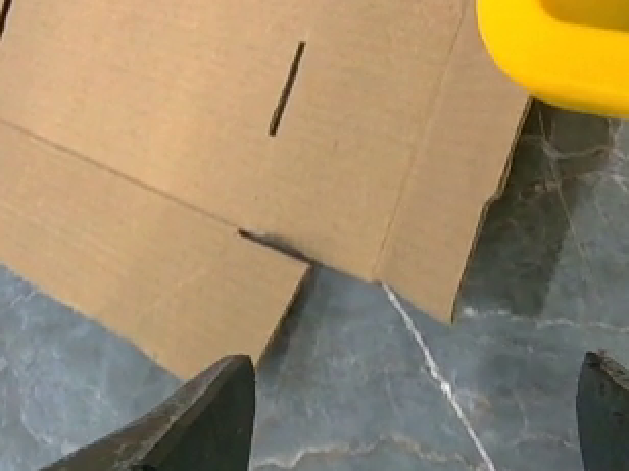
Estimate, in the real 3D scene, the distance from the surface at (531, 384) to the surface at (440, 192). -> Best guess: 5.4 centimetres.
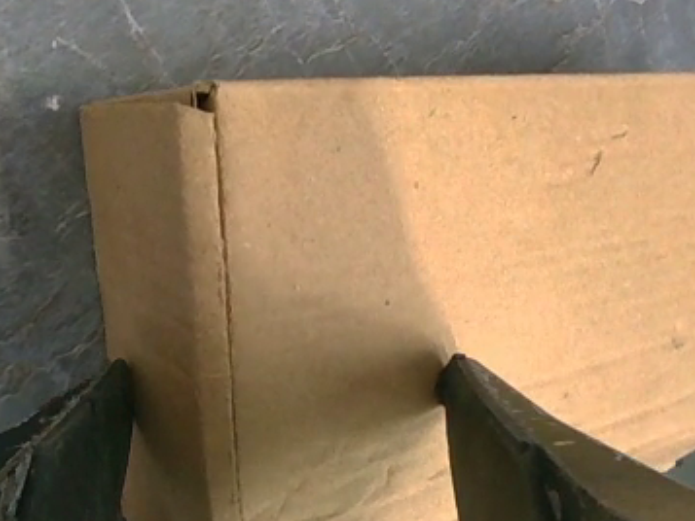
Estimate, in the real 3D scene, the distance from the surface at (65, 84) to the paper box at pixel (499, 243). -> Best guess: 9.0 centimetres.
